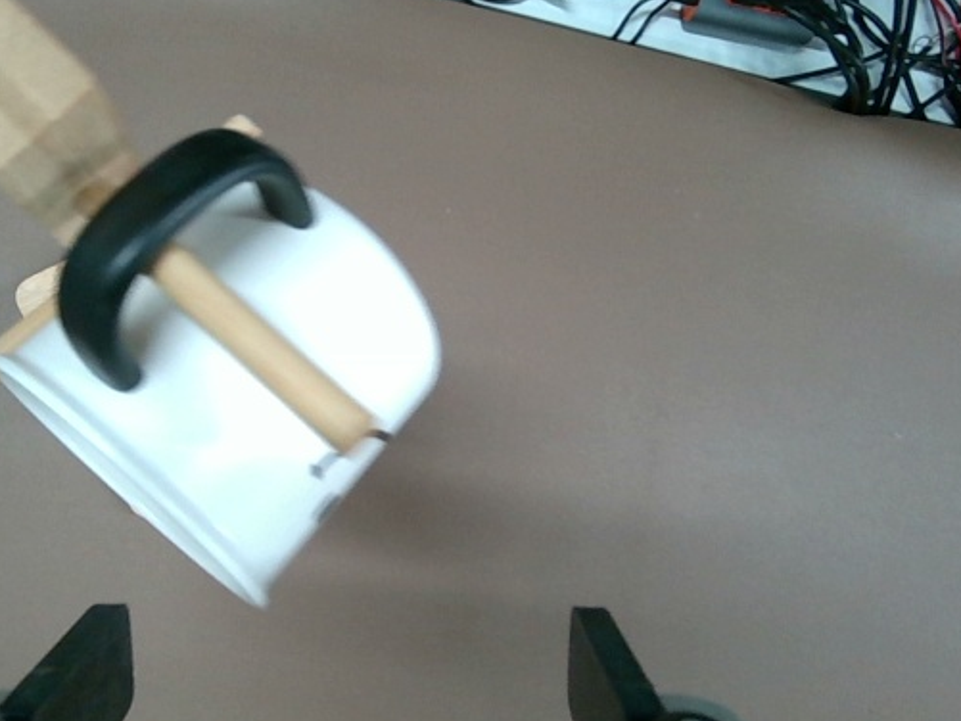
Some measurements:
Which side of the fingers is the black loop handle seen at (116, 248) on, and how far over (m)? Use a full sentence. To be in line with the black loop handle seen at (116, 248), the fingertips should slide 0.043 meters to the left.
